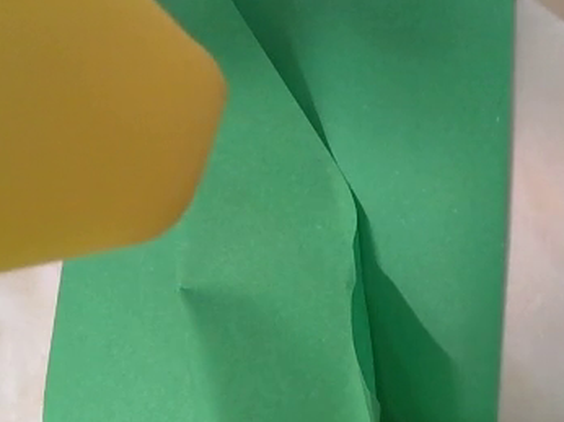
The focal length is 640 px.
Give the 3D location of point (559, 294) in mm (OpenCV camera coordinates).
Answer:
(38, 11, 83)

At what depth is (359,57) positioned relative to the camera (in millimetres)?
106

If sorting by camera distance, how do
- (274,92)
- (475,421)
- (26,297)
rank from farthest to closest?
(26,297) → (274,92) → (475,421)

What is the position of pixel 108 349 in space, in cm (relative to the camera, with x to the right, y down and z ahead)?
(-3.4, 2.7, 13.2)

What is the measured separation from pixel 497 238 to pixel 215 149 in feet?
0.178

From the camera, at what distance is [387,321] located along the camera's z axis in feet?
0.316

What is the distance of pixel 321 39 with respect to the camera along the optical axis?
11.1cm

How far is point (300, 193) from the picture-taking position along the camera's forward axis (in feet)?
0.352

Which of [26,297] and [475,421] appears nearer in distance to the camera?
[475,421]

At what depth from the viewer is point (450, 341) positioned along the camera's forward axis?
0.296 ft

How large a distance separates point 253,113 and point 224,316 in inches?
1.42

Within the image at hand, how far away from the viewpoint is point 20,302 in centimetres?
15.0

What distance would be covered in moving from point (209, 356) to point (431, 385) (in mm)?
43

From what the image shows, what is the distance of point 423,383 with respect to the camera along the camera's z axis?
0.092 metres

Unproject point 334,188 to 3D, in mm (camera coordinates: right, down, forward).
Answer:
(9, -4, 104)

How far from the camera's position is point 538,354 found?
0.274 feet

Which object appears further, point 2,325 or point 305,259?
point 2,325

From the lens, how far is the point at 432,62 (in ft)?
0.321

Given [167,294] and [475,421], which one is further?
[167,294]

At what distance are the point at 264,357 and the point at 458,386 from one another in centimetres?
3.5

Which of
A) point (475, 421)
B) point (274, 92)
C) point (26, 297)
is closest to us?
point (475, 421)

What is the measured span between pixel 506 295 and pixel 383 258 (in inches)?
0.78

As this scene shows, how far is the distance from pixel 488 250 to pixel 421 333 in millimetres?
16
